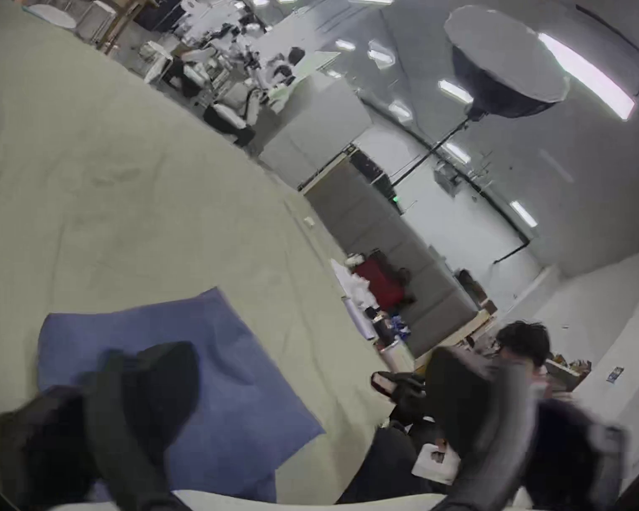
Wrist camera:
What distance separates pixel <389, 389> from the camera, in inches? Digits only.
12.9
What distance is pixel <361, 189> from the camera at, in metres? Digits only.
1.267
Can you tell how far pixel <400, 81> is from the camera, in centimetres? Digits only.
638.2
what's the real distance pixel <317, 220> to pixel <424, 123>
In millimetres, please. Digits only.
7813
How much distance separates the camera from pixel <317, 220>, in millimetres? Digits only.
1248
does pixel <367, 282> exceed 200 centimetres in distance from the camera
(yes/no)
no
